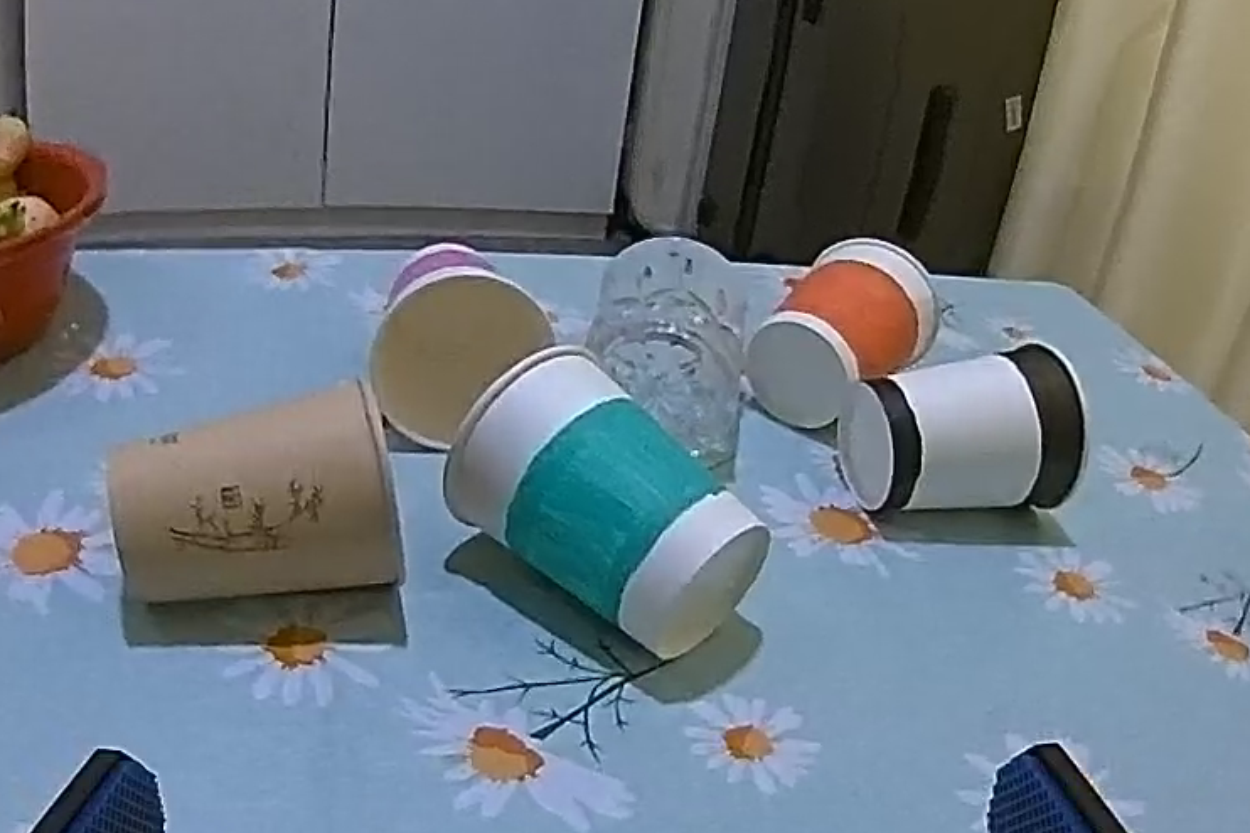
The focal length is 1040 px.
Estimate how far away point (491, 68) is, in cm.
160.8
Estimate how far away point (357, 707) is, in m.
0.301
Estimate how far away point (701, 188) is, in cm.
156.8
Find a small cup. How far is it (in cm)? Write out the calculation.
Position in the image: (563, 464)
Edges: (482, 397), (720, 624)
Span in the image = sqrt((720 - 482)^2 + (624 - 397)^2) = 329 px
Physical span ≈ 10.5 cm
Depth = focal length * physical span / span in the image = 1040 * 10.5 / 329 = 33.2 cm
